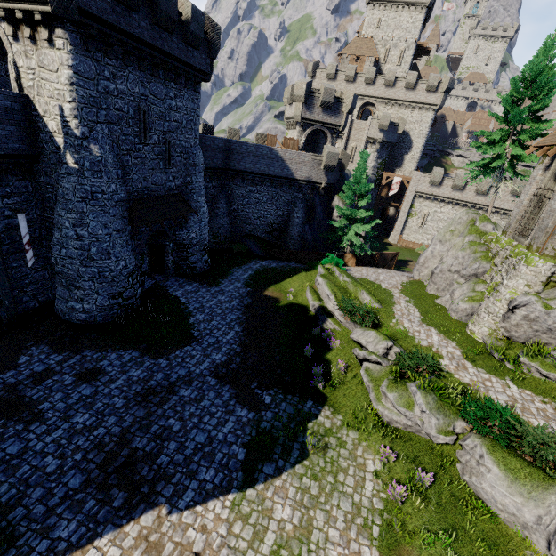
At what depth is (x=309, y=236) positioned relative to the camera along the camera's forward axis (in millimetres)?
31023

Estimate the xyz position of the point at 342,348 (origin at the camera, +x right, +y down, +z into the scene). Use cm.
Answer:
(372, 406, 1654)

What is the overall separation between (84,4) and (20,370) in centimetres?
1548

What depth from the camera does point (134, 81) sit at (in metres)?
14.8

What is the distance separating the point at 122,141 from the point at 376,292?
1816cm

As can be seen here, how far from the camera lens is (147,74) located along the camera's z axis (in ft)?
50.5

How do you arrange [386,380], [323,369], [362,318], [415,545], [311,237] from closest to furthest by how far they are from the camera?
1. [415,545]
2. [386,380]
3. [323,369]
4. [362,318]
5. [311,237]

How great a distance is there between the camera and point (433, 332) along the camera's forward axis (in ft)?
54.0

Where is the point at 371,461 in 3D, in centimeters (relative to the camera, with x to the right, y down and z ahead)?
(358, 702, 1097)

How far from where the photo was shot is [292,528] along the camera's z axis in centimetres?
870

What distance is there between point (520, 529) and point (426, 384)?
15.1 ft

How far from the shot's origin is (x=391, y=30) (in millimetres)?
50262

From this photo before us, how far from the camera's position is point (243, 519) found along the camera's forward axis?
28.6ft

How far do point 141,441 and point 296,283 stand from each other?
15.9 metres

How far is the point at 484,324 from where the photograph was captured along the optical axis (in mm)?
16176

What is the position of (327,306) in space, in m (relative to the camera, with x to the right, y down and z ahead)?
(3.41, 1.93, 19.46)

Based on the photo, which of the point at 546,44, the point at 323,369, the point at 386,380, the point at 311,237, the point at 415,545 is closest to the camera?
the point at 415,545

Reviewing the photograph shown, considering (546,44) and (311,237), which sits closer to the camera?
(546,44)

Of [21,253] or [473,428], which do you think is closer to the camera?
[473,428]

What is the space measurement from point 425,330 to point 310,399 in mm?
8047

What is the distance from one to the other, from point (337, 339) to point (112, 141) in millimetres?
16388

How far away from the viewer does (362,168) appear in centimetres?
2572

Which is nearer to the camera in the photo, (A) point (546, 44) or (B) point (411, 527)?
(B) point (411, 527)
